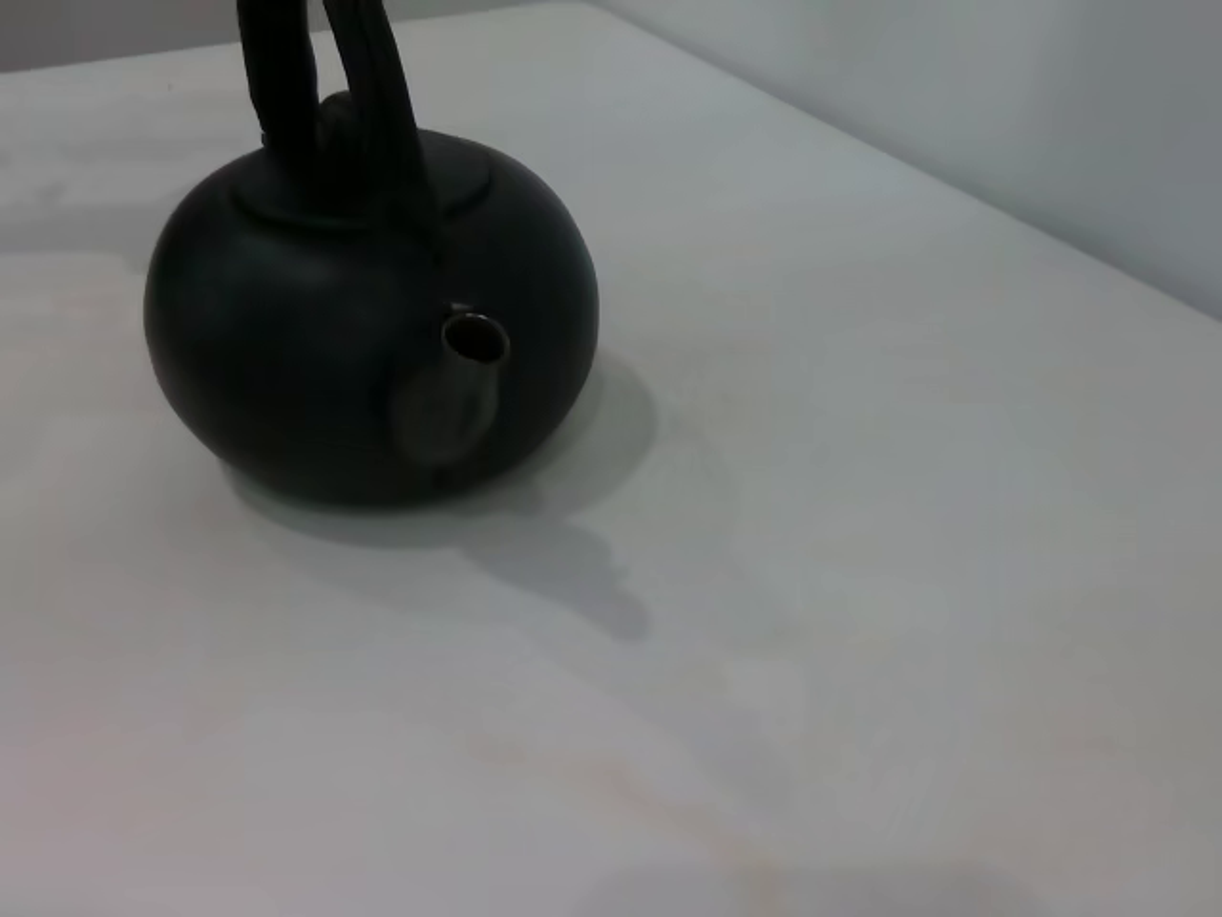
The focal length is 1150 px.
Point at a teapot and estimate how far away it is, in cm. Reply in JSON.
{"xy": [287, 342], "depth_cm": 30.0}
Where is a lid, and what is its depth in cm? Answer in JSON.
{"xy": [363, 180], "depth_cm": 30.8}
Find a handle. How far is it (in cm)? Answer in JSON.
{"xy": [363, 96], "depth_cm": 28.0}
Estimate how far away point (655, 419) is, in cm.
38.5
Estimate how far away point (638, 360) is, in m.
0.42
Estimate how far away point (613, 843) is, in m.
0.25
